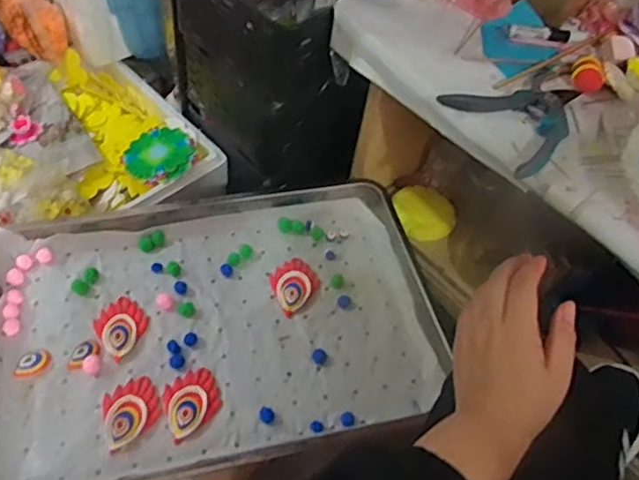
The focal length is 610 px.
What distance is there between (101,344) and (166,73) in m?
0.71

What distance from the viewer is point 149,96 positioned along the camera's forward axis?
1218 mm

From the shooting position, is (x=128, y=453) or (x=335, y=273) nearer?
(x=128, y=453)

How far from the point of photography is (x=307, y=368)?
82.1 cm

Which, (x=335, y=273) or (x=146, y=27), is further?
(x=146, y=27)

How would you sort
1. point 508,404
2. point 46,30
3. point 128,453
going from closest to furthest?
point 508,404 → point 128,453 → point 46,30

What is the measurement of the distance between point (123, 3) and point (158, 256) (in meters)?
0.56

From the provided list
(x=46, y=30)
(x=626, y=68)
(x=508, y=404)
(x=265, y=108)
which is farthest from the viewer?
(x=46, y=30)

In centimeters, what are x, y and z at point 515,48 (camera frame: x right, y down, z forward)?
(26.7, -26.2, 82.9)

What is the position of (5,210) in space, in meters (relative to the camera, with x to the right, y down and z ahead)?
(-0.488, -0.046, 0.932)

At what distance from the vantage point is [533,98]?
753mm

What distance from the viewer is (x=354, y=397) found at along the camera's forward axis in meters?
0.80

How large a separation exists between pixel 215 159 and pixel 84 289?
14.79 inches

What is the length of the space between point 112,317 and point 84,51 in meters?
0.65

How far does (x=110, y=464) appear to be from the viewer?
0.73 metres

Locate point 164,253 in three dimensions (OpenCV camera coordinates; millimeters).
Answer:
(-231, 20, 904)

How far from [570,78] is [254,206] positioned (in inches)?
19.40

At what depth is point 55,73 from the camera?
1271 millimetres

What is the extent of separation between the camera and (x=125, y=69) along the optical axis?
48.97 inches

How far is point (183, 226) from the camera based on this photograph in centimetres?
94.0

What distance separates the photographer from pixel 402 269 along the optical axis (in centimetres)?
91.2

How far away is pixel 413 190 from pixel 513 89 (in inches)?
13.77

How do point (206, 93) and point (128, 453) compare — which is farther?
point (206, 93)
